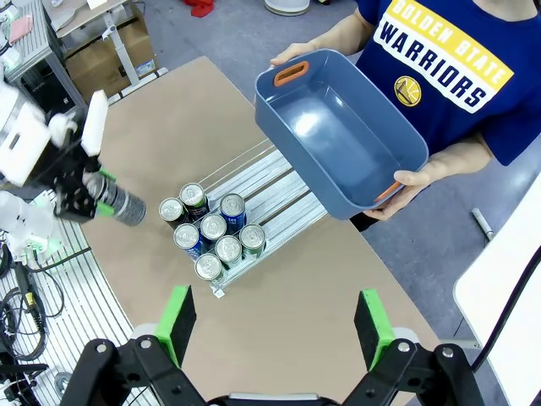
[request] Distance of the bin located at (339, 136) from the lens? Report lengths in centimetres. Answer in JSON.
[reply] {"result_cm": 56.2}
[request] depth of pixel (400, 27)
Report lengths in centimetres. Answer in JSON.
[reply] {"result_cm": 45.9}
[request] In this picture, how far from the camera is the dispenser located at (273, 181)? Report lengths in centimetres. Answer in JSON.
[reply] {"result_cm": 78.5}
[request] Is pixel (221, 17) located more distant from the camera compared to pixel (402, 129)? Answer in JSON.
[reply] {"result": true}
[request] the camera and pixel (41, 202) more than 160 centimetres apart? Answer in JSON.
[reply] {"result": false}
[request] Pixel (188, 110) is how far from the camera? Report lengths in centimetres. Answer in JSON.
[reply] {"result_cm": 85.2}
[request] Please report the distance between the lens and pixel (174, 143). Report lengths in centimetres. Answer in JSON.
[reply] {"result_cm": 81.3}
